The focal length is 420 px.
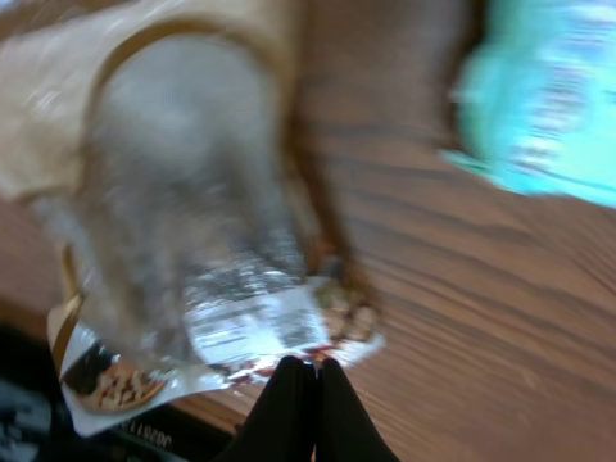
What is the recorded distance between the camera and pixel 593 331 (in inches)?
7.71

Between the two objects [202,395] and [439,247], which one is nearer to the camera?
[439,247]

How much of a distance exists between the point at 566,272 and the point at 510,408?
91mm

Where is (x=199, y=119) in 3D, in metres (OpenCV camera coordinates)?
(-0.039, -0.039, 0.148)

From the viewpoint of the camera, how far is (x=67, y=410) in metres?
0.21

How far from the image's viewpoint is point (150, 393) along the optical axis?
0.21m

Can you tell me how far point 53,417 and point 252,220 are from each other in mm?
156

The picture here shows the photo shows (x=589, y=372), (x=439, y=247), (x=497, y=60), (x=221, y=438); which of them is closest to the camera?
(x=497, y=60)

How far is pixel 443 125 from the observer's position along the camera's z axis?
15.4 centimetres

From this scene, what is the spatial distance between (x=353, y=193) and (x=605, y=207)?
0.330 ft

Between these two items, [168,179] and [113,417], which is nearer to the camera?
[168,179]

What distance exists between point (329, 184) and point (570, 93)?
8.6cm

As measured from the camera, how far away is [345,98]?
15.1 centimetres

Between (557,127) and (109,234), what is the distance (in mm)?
167

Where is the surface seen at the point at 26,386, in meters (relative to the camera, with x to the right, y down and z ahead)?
(-0.141, 0.078, 0.207)

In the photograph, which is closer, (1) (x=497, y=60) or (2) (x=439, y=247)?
(1) (x=497, y=60)

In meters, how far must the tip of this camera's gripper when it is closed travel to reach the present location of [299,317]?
0.08

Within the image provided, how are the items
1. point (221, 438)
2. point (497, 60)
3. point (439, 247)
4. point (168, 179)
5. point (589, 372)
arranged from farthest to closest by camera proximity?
point (221, 438) → point (589, 372) → point (439, 247) → point (168, 179) → point (497, 60)

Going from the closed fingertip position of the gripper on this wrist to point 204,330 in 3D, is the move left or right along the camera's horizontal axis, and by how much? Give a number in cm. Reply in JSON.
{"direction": "left", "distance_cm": 4.3}

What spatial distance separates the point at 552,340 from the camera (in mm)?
200

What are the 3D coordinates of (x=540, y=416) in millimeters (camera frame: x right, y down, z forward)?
(129, 102, 228)

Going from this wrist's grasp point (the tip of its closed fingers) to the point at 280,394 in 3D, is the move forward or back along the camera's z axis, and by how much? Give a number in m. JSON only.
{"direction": "back", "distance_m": 0.021}

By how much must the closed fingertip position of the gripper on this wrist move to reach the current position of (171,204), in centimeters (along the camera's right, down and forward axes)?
(-5.2, -4.4, 6.6)

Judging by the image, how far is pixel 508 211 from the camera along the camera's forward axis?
16.8 cm

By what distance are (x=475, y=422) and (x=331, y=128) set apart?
0.19 m

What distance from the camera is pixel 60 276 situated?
0.666ft

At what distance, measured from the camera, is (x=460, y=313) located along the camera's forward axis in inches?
7.73
